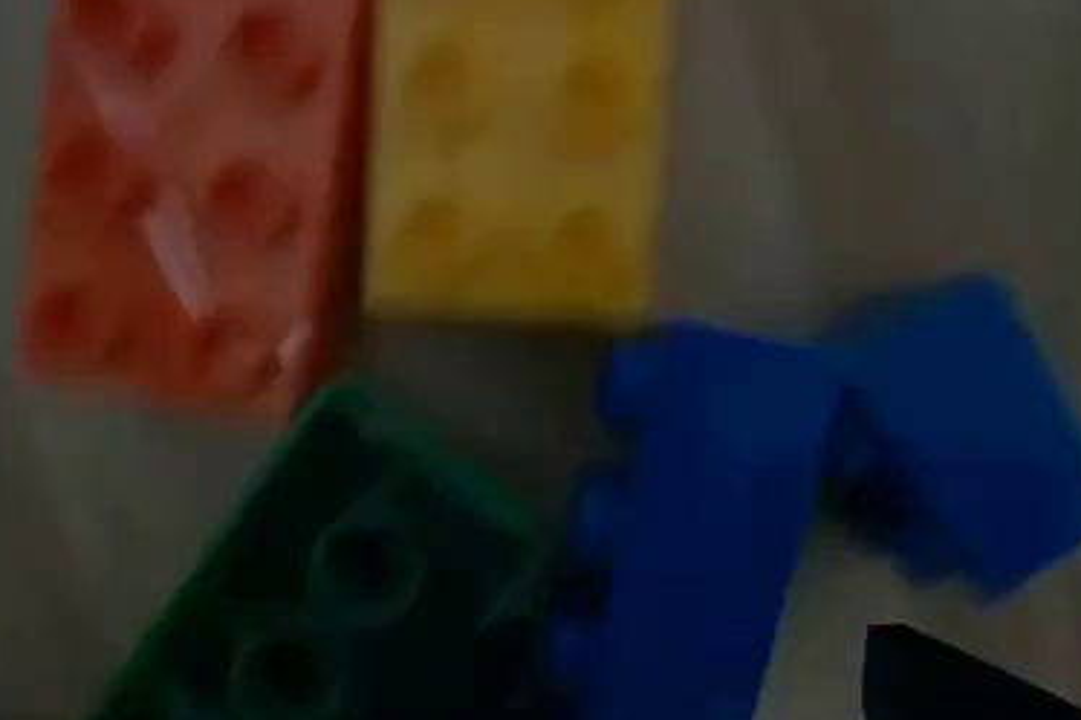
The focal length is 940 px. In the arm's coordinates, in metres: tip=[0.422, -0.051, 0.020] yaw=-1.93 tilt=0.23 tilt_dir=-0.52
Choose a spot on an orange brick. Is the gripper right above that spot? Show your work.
Orange brick: pixel (195, 186)
Going straight down, the gripper lands at: (712, 652)
Error right in the image ≈ -0.058 m
Error up in the image ≈ 0.053 m
Image right, in the arm's axes = (cos(yaw), sin(yaw)) = (cos(-1.93), sin(-1.93)) = (-0.352, -0.936)
Image up, in the arm's axes = (-sin(yaw), cos(yaw)) = (0.936, -0.352)
Move = error right × image right + error up × image up = -0.058 × (-0.352, -0.936) + 0.053 × (0.936, -0.352) = (0.070, 0.036) m
New position = tip + move = (0.422, -0.051) + (0.070, 0.036) = (0.492, -0.015) m
Length of the move = √(0.070² + 0.036²) = 0.079 m
Lined up (within 0.02 m)? 0.079 ≥ 0.02, so no
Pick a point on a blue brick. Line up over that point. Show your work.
Blue brick: pixel (686, 620)
Going straight down, the gripper lands at: (712, 652)
Error right in the image ≈ -0.004 m
Error up in the image ≈ 0.005 m
Image right, in the arm's axes = (cos(yaw), sin(yaw)) = (cos(-1.93), sin(-1.93)) = (-0.352, -0.936)
Image up, in the arm's axes = (-sin(yaw), cos(yaw)) = (0.936, -0.352)
Move = error right × image right + error up × image up = -0.004 × (-0.352, -0.936) + 0.005 × (0.936, -0.352) = (0.006, 0.002) m
New position = tip + move = (0.422, -0.051) + (0.006, 0.002) = (0.428, -0.049) m
Length of the move = √(0.006² + 0.002²) = 0.006 m
Lined up before moving (within 0.02 m)? 0.006 < 0.02, so yes
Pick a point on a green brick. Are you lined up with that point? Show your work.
Green brick: pixel (310, 646)
Going straight down, the gripper lands at: (712, 652)
Error right in the image ≈ -0.047 m
Error up in the image ≈ 0.000 m
Image right, in the arm's axes = (cos(yaw), sin(yaw)) = (cos(-1.93), sin(-1.93)) = (-0.352, -0.936)
Image up, in the arm's axes = (-sin(yaw), cos(yaw)) = (0.936, -0.352)
Move = error right × image right + error up × image up = -0.047 × (-0.352, -0.936) + 0.000 × (0.936, -0.352) = (0.017, 0.044) m
New position = tip + move = (0.422, -0.051) + (0.017, 0.044) = (0.439, -0.007) m
Length of the move = √(0.017² + 0.044²) = 0.047 m
Lined up (within 0.02 m)? 0.047 ≥ 0.02, so no
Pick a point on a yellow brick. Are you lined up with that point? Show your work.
Yellow brick: pixel (513, 128)
Going straight down, the gripper lands at: (712, 652)
Error right in the image ≈ -0.023 m
Error up in the image ≈ 0.059 m
Image right, in the arm's axes = (cos(yaw), sin(yaw)) = (cos(-1.93), sin(-1.93)) = (-0.352, -0.936)
Image up, in the arm's axes = (-sin(yaw), cos(yaw)) = (0.936, -0.352)
Move = error right × image right + error up × image up = -0.023 × (-0.352, -0.936) + 0.059 × (0.936, -0.352) = (0.063, 0.001) m
New position = tip + move = (0.422, -0.051) + (0.063, 0.001) = (0.485, -0.050) m
Length of the move = √(0.063² + 0.001²) = 0.063 m
Lined up (within 0.02 m)? 0.063 ≥ 0.02, so no
